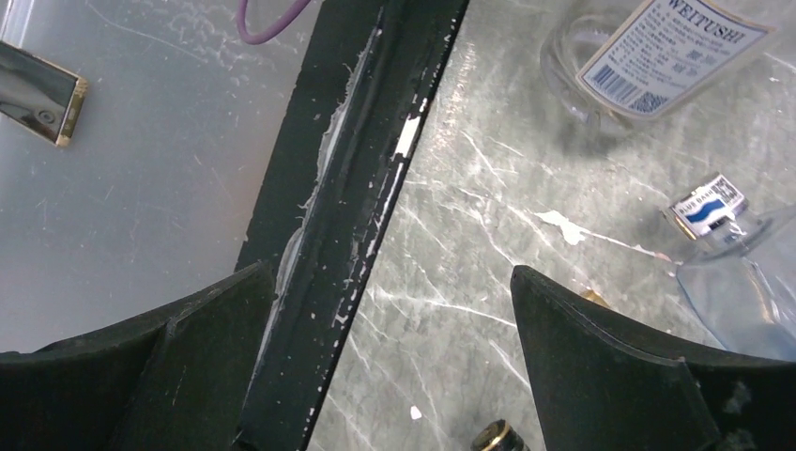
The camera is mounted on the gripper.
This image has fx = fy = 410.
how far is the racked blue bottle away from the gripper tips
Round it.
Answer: about 17 cm
